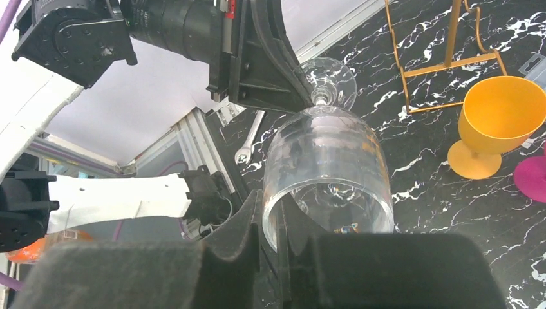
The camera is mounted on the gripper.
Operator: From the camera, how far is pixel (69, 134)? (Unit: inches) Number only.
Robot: 25.9
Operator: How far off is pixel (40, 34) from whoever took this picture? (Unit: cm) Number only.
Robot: 21.7
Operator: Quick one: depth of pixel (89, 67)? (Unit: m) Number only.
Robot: 0.247
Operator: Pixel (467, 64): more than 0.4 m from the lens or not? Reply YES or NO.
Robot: YES
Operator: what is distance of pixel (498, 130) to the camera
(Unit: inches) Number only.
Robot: 15.2
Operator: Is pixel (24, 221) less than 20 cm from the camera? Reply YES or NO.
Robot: NO
